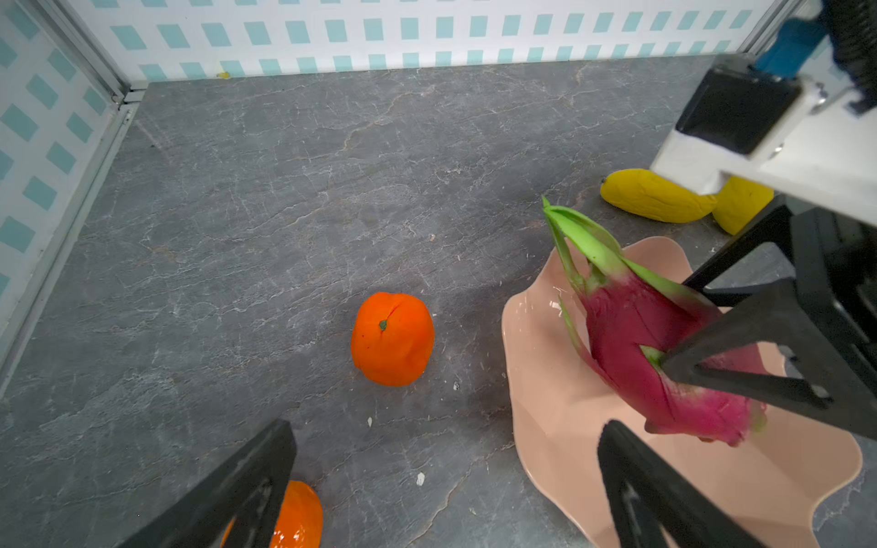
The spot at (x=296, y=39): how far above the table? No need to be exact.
3 cm
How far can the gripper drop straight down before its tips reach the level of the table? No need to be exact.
19 cm
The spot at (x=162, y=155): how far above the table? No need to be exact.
0 cm
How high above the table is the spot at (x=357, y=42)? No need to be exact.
2 cm
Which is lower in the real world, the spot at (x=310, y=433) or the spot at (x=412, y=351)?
the spot at (x=310, y=433)
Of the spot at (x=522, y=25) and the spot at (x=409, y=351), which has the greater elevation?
the spot at (x=409, y=351)
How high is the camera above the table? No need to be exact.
30 cm
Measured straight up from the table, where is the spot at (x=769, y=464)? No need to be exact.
4 cm
